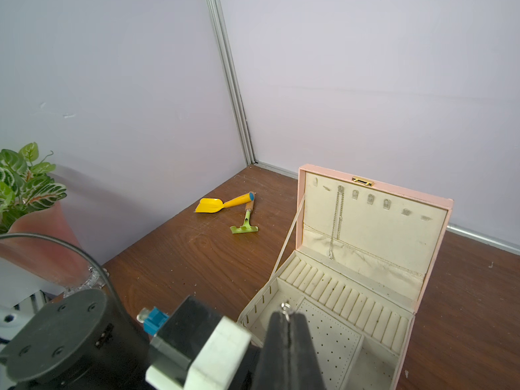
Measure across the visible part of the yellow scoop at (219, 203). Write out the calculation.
Physical size ≈ 19.9 cm
Edge pixels: (197, 207), (253, 199)
Size in pixels = √((253 - 197)² + (207 - 199)²) = 57 px
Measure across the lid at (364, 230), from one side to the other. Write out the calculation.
Physical size ≈ 17.9 cm
Edge pixels: (353, 279), (377, 181)
Size in pixels = √((377 - 353)² + (279 - 181)²) = 101 px
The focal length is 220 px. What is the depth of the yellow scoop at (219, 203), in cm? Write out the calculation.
Distance from the camera = focal length · physical size / size in pixels = 220 · 19.9 / 57 = 76.8 cm
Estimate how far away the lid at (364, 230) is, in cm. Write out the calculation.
Distance from the camera = focal length · physical size / size in pixels = 220 · 17.9 / 101 = 39.0 cm
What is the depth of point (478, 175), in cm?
48.1
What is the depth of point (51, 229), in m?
0.444
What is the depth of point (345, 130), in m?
0.623
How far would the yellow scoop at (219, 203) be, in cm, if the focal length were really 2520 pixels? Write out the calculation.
Distance from the camera = focal length · physical size / size in pixels = 2520 · 19.9 / 57 = 879.8 cm
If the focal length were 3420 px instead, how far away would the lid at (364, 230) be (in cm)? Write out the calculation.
Distance from the camera = focal length · physical size / size in pixels = 3420 · 17.9 / 101 = 606.1 cm
